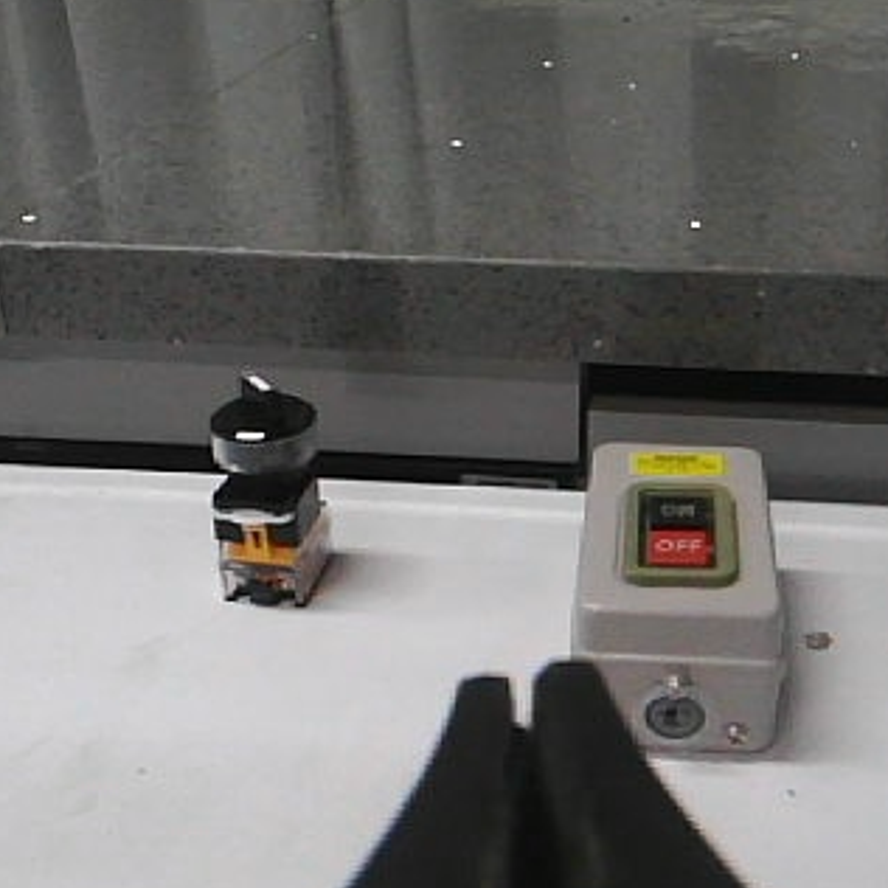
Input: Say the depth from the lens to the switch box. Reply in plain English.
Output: The camera's distance to the switch box comes out to 0.385 m.
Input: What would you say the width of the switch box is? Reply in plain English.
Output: The width across the switch box works out to 0.058 m.
